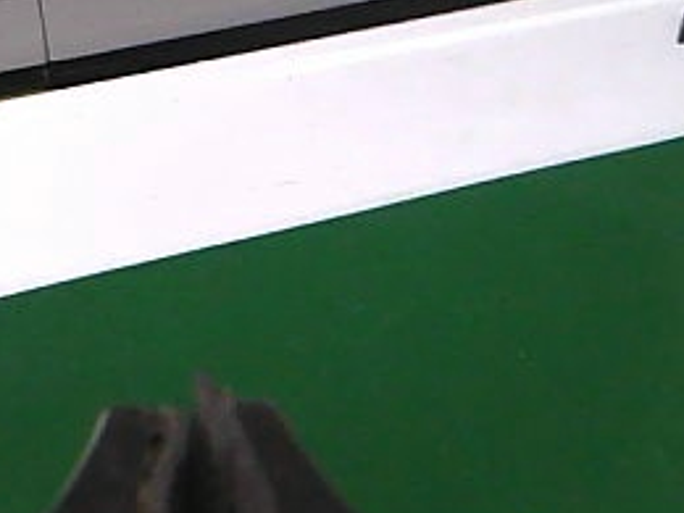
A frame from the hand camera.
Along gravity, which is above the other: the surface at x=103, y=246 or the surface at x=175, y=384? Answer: It's the surface at x=175, y=384.
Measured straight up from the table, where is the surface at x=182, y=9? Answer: Its height is 24 mm.
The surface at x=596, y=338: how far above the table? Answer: It's 67 mm up.
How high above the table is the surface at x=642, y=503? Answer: Its height is 66 mm.
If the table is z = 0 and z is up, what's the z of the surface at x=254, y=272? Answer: It's 66 mm up.
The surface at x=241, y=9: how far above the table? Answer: It's 18 mm up.
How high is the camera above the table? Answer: It's 344 mm up.
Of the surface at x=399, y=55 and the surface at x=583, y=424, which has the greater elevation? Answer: It's the surface at x=583, y=424.
